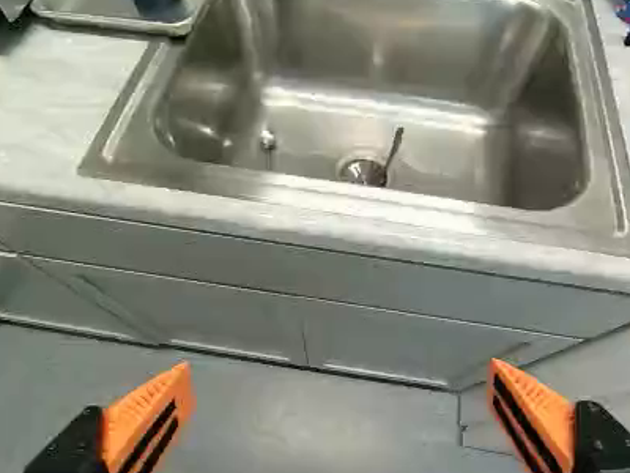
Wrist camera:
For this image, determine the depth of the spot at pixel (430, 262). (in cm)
39.3

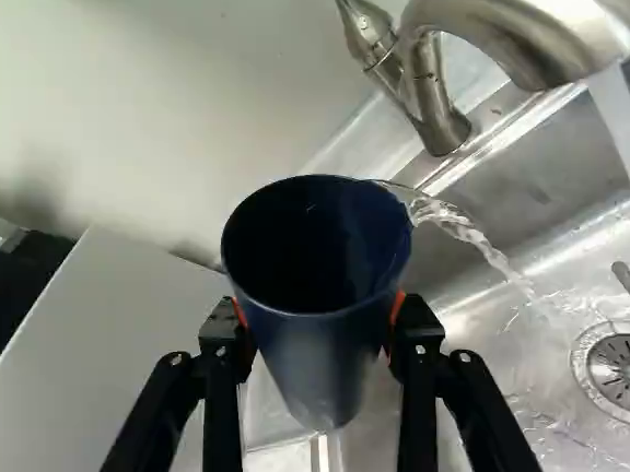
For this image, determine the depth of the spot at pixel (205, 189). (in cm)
49.1

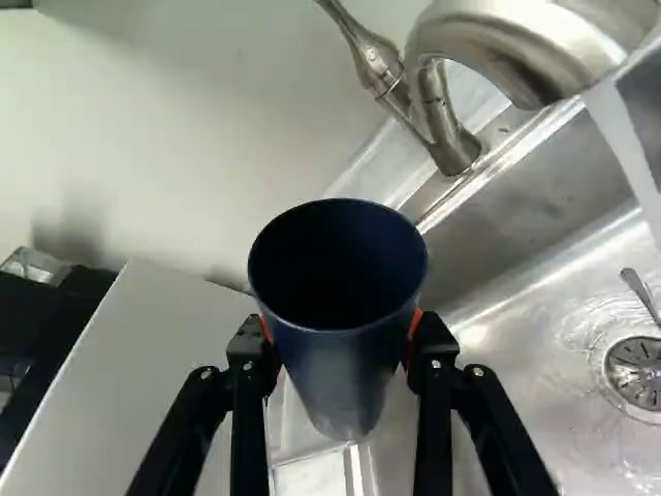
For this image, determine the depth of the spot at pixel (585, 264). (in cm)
33.2

